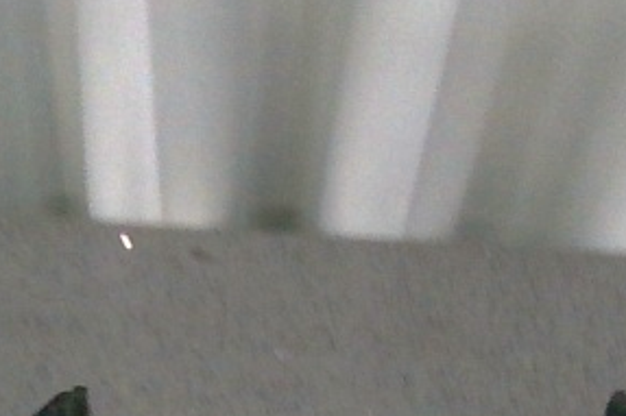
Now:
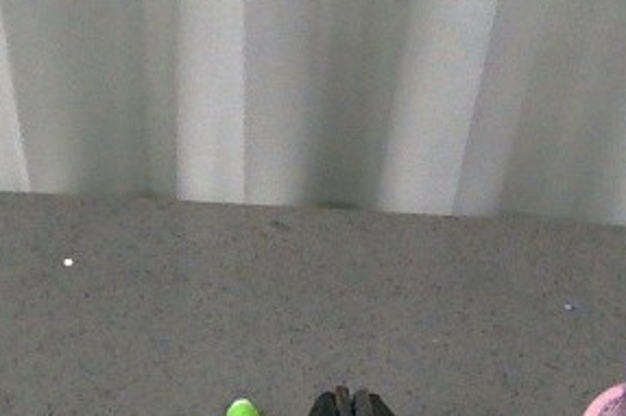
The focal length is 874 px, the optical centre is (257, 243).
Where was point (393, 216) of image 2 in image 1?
[336, 242]
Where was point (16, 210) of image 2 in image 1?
out of view
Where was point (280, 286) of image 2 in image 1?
[194, 339]
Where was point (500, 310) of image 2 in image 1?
[450, 370]
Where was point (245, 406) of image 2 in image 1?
out of view
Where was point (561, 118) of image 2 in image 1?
[532, 128]
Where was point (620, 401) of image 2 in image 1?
out of view
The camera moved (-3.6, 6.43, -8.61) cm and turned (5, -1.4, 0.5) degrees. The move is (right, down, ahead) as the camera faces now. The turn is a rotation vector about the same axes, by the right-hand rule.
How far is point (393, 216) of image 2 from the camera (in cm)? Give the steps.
In image 1: (336, 242)
Lens distortion: small
With the camera's turn undone = (336, 242) rotated by (-5, 1.4, -0.5) degrees = (358, 318)
Disparity in y = 318 - 216 = 102 px
Pixels from centre = 318 - 243 = 75 px
Depth = (focal length * move down - pixels from centre * move ahead) / disparity = (874 * 6.43 - 75 * (-8.61)) / 102 = (5619.82 - (-645.75)) / 102 = 6265.57 / 102 = 61.4 cm
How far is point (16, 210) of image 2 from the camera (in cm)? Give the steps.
In image 1: out of view, so can't triangulate
Depth ~ 60.1 cm
